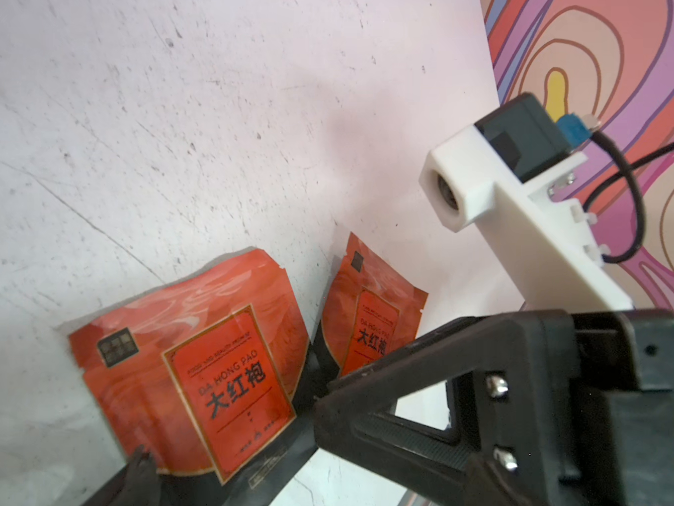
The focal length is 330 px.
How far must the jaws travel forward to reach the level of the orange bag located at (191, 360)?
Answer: 3.0cm
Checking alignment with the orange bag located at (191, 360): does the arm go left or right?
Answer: left
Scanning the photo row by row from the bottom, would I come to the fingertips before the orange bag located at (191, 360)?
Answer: yes
